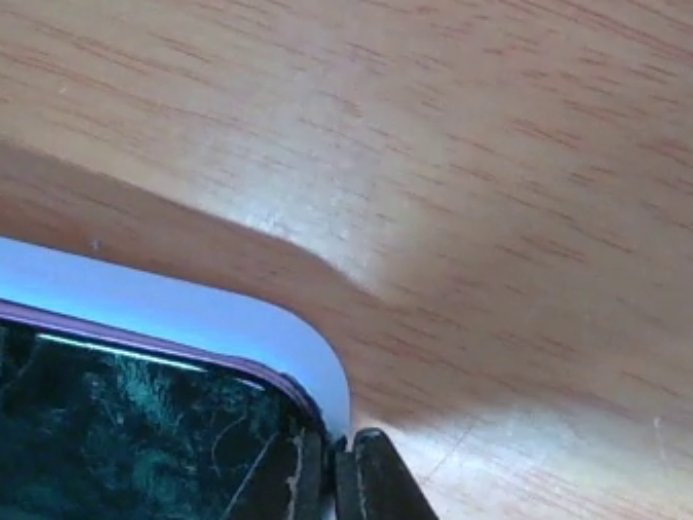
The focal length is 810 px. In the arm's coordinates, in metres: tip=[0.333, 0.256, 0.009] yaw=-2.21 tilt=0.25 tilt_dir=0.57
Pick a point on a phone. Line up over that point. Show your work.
Phone: at (87, 444)
Where the gripper would land: (330, 469)
Error right in the picture ≈ -0.030 m
Error up in the picture ≈ 0.000 m
Picture right, in the arm's axes = (cos(yaw), sin(yaw)) = (cos(-2.21), sin(-2.21)) = (-0.597, -0.803)
Picture up, in the arm's axes = (-sin(yaw), cos(yaw)) = (0.803, -0.597)
Move = error right × picture right + error up × picture up = -0.030 × (-0.597, -0.803) + 0.000 × (0.803, -0.597) = (0.018, 0.024) m
Goal = tip + move = (0.333, 0.256) + (0.018, 0.024) = (0.351, 0.280) m
Distance to move = √(0.018² + 0.024²) = 0.030 m
Lined up already (within 0.02 m)? 0.030 ≥ 0.02, so no
